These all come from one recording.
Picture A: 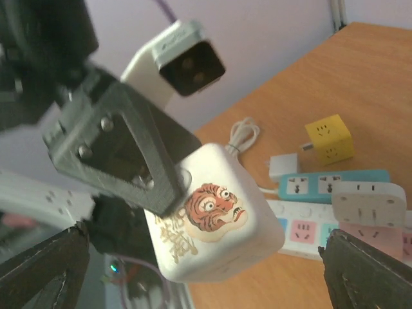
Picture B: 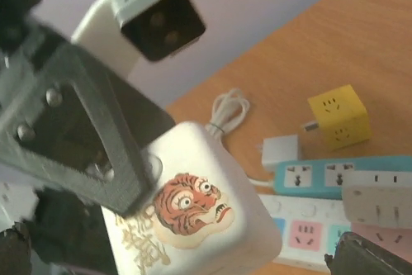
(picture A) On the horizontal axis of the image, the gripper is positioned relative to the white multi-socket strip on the left.
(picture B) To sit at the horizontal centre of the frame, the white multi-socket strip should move left.
